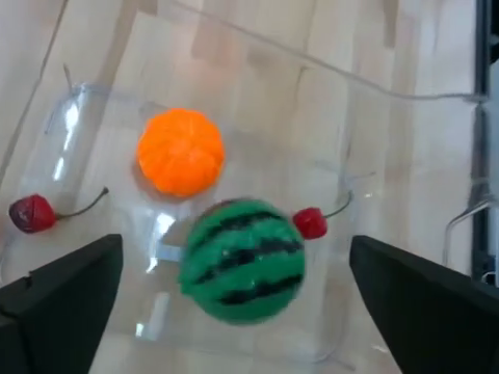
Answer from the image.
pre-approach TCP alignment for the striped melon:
right by 0.007 m and down by 0.030 m
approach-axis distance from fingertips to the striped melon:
0.046 m
